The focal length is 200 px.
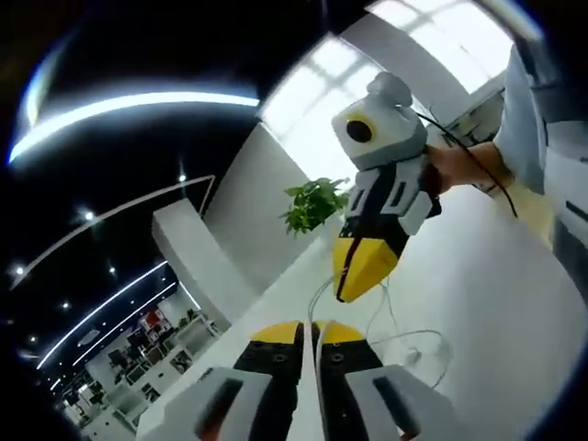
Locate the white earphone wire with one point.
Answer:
(412, 332)

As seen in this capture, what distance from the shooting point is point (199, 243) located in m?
2.583

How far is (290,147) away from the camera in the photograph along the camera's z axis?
7.850 ft

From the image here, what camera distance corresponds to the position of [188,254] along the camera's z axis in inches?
94.37

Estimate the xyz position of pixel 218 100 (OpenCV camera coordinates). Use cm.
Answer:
(-88.8, -136.5, 153.1)

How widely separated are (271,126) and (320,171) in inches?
37.47

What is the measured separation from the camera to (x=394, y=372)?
48 millimetres

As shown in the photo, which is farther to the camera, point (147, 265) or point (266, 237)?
point (147, 265)

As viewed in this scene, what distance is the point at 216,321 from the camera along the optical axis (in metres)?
2.543

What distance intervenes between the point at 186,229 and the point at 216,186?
115.4 centimetres

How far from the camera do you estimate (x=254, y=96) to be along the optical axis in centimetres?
221.1

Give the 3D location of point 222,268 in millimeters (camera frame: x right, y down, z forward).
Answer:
(-1186, 540, 2641)

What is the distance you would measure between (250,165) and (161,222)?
1601 millimetres

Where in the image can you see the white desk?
[496, 302]

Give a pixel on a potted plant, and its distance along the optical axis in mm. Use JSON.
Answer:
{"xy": [312, 204], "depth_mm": 875}

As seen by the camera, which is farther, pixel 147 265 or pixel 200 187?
pixel 147 265

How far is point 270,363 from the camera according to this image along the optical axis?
0.209 feet

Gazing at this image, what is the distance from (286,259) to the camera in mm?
3105

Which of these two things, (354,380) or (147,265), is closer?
(354,380)

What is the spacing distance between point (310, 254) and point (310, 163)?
1.531m
